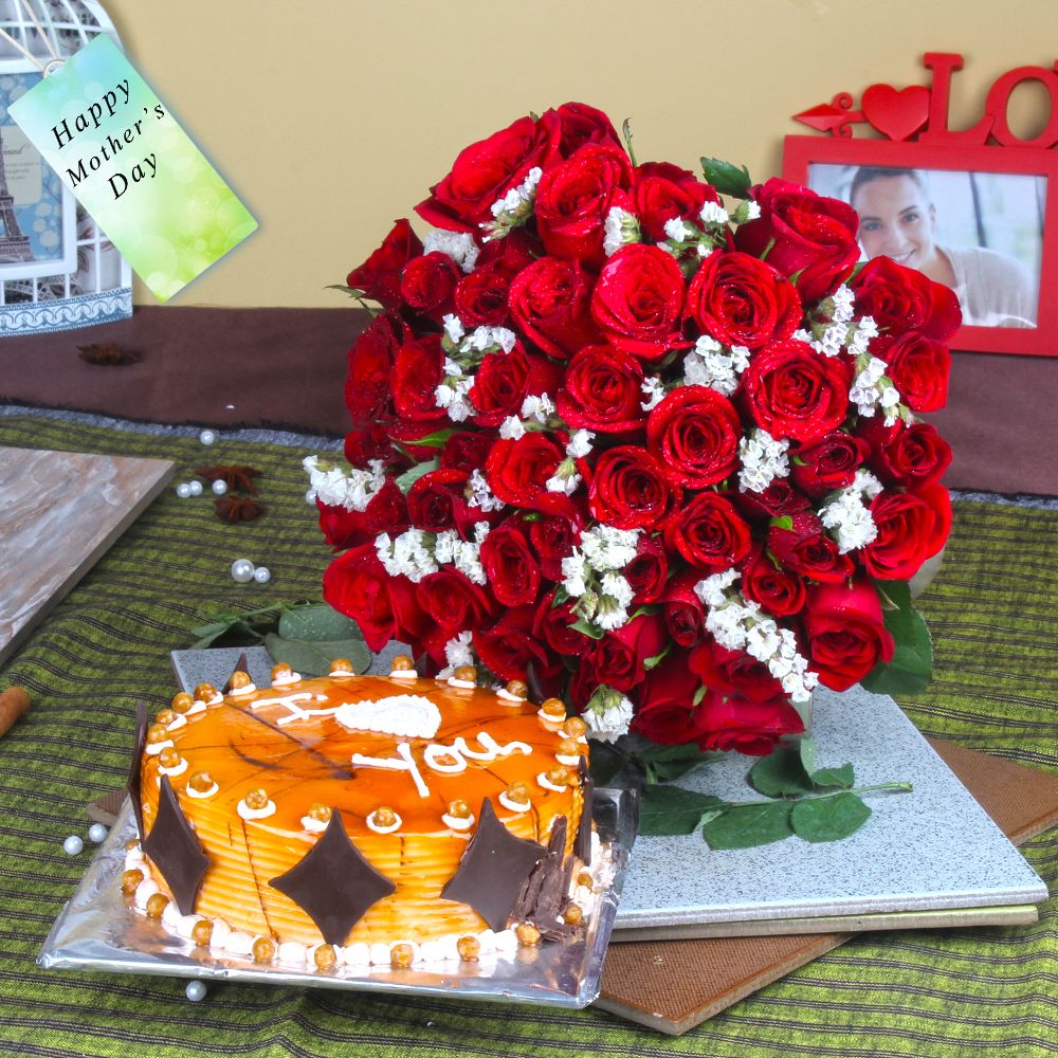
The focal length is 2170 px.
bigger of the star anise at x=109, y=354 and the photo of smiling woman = The photo of smiling woman
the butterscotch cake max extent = 0.19 meters
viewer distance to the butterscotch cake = 0.88 meters
